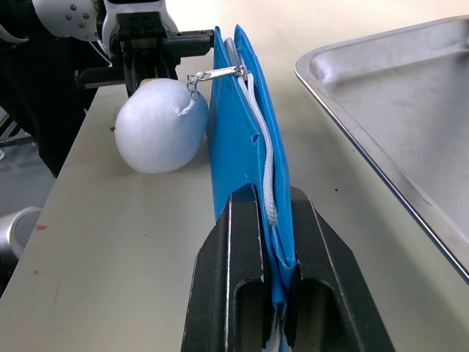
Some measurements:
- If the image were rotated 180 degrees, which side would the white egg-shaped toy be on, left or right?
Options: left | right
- right
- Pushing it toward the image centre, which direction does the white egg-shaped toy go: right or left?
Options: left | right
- right
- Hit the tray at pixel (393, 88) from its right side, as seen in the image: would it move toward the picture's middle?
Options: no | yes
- yes
